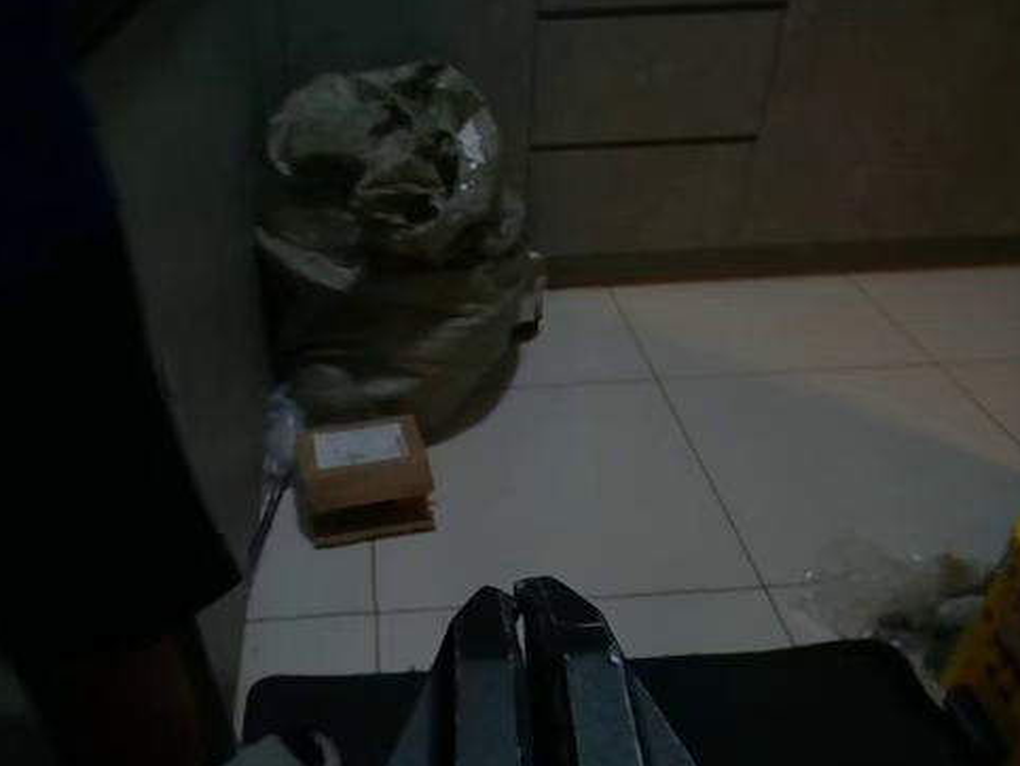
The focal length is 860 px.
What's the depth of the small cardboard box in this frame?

132 cm

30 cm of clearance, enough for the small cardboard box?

yes

